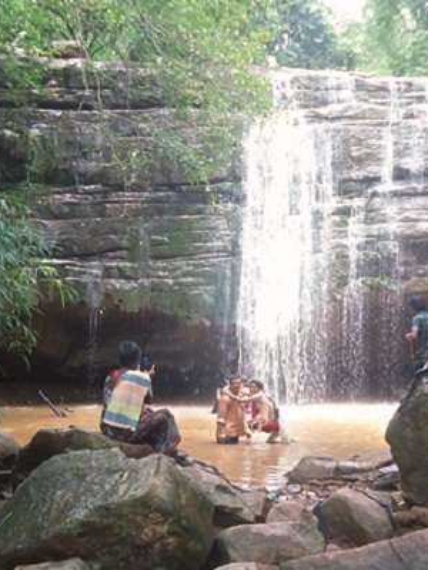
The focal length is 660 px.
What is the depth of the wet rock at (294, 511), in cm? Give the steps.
Edge pixels: (265, 517), (317, 522)
Actual size ≈ 35.7 cm
Size in the image = √((317 - 265)² + (522 - 517)²) = 52 px
Depth = focal length × actual size / size in the image = 660 × 35.7 / 52 = 453.1 cm
